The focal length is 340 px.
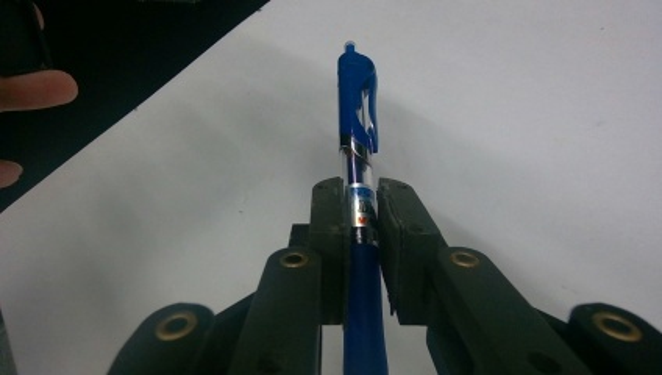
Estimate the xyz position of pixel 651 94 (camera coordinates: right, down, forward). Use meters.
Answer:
(0.144, -0.041, 0.151)

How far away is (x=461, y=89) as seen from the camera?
0.593 feet

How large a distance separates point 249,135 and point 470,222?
0.134 meters

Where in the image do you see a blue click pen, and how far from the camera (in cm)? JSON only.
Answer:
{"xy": [358, 110], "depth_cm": 11.0}

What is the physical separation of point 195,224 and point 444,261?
0.495ft

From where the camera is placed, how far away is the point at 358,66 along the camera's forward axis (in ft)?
0.405

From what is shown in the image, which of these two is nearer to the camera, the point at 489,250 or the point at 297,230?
the point at 297,230

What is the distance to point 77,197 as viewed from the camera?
0.219 m

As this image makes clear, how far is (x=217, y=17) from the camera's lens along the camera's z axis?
272mm

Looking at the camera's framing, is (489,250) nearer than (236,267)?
Yes

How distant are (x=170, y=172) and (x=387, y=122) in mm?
134

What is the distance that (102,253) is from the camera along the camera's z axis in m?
0.190

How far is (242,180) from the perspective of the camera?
190 millimetres

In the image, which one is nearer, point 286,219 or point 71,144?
point 286,219

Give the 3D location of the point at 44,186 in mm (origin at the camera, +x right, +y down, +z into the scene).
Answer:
(-199, 0, 235)

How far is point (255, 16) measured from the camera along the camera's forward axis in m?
0.272

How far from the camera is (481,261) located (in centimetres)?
6.6

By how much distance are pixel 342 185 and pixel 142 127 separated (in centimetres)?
20.1
